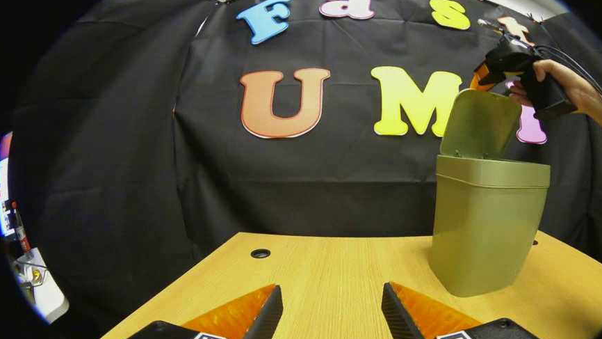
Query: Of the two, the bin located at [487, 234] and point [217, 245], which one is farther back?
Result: Point [217, 245].
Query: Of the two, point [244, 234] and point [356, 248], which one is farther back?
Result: Point [244, 234].
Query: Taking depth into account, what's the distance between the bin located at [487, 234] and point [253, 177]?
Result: 23.9 inches.
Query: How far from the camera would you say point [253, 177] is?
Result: 26.1 inches.
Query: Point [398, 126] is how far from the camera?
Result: 24.6 inches.
